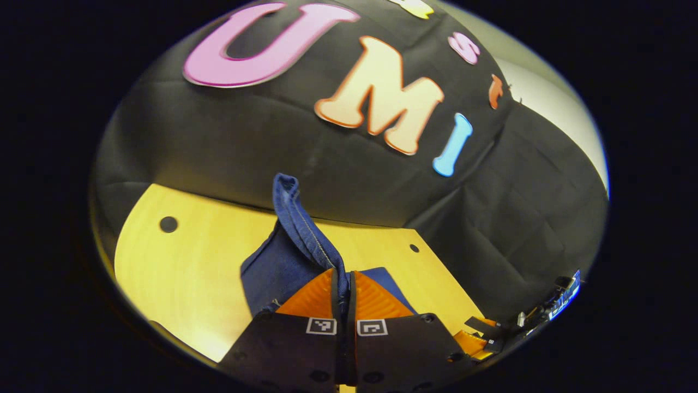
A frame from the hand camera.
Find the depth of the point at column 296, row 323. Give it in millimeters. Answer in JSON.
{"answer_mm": 54}
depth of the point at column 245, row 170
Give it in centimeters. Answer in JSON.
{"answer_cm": 33.9}
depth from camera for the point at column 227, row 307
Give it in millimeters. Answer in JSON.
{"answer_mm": 189}
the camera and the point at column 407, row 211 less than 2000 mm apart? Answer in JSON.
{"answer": true}
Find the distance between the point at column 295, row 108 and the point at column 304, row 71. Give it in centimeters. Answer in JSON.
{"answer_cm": 9.2}
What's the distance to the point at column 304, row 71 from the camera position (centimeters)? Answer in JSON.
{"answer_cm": 23.5}
